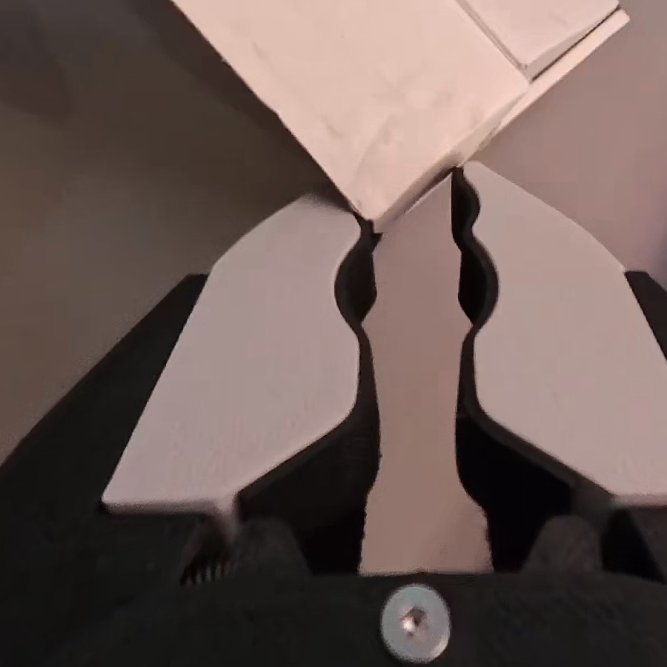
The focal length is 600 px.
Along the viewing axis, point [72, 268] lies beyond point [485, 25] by 11 centimeters.
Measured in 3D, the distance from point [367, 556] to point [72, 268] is 15 centimeters.
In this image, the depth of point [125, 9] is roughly 22 centimeters.
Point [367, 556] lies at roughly 24 centimeters from the camera.
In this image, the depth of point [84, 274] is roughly 23 centimeters.
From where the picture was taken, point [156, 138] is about 23 centimeters away.
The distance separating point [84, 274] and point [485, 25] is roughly 17 centimeters.
